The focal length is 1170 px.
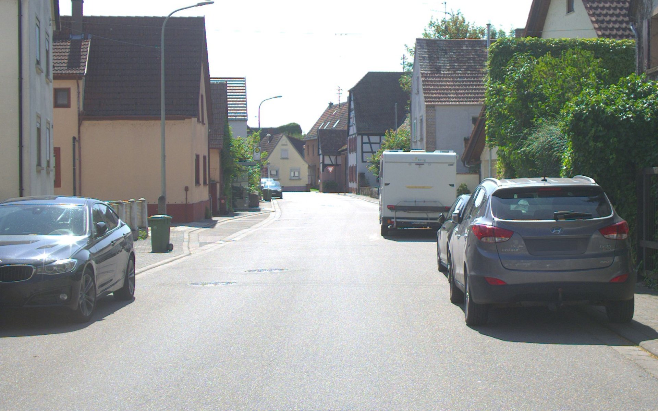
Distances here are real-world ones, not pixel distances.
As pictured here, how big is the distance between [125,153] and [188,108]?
10.5 ft

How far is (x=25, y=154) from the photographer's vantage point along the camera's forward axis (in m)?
29.7

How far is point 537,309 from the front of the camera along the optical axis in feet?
41.2

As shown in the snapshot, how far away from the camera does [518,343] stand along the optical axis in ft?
38.4

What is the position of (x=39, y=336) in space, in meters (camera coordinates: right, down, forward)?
(-3.17, 1.48, 12.95)

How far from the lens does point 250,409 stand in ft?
26.9

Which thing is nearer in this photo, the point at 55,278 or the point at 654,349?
the point at 654,349

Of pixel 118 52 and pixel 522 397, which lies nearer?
pixel 522 397

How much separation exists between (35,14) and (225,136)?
3117 centimetres

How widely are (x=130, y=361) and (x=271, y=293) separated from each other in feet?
22.3

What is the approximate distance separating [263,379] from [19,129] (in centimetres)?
2162

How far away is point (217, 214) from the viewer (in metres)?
54.0

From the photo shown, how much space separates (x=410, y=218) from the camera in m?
35.9

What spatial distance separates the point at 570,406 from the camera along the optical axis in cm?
848

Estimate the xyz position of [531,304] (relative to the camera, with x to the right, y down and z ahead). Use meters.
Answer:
(2.16, 1.09, 12.40)

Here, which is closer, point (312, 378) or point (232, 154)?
point (312, 378)

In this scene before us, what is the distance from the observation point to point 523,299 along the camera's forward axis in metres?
12.3

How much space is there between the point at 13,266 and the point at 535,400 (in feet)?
23.1

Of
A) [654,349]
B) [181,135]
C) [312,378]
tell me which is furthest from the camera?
[181,135]

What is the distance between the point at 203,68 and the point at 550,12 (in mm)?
16314

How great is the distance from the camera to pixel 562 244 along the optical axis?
12178mm

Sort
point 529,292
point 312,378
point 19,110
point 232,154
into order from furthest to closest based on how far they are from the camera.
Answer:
point 232,154 → point 19,110 → point 529,292 → point 312,378

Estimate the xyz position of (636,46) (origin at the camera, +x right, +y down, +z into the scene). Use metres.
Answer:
(8.45, -4.19, 31.97)
